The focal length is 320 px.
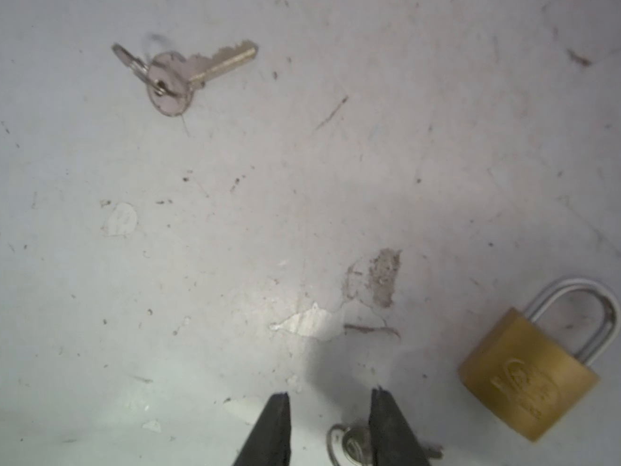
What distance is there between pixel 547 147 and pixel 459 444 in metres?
0.087

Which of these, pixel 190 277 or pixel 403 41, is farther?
pixel 190 277

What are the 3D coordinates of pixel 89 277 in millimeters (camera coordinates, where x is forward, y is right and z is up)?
(138, -92, -17)

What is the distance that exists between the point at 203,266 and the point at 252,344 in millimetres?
32

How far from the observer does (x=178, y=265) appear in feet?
0.405

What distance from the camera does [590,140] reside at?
79mm

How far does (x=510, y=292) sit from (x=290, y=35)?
0.326 ft

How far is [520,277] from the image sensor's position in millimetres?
88

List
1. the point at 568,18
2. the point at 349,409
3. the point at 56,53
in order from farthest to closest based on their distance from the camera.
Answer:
1. the point at 56,53
2. the point at 349,409
3. the point at 568,18

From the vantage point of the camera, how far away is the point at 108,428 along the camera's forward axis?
0.144m

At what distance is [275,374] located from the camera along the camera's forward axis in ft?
0.380

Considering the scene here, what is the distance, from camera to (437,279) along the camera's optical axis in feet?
0.312

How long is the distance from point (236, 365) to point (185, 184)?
66mm

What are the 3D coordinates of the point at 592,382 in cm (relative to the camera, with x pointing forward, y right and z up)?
(8.0, 7.5, -3.7)

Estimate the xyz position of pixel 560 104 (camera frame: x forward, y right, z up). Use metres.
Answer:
(0.080, 0.067, 0.032)

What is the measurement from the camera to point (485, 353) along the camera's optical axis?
85 mm

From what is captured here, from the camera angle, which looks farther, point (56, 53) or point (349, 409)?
point (56, 53)

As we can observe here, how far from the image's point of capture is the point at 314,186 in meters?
0.104

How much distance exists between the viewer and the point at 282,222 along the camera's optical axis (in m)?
0.109

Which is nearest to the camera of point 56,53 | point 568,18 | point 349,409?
point 568,18

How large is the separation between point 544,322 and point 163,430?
145 mm

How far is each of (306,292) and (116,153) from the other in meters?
0.090

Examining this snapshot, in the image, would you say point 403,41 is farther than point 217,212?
No
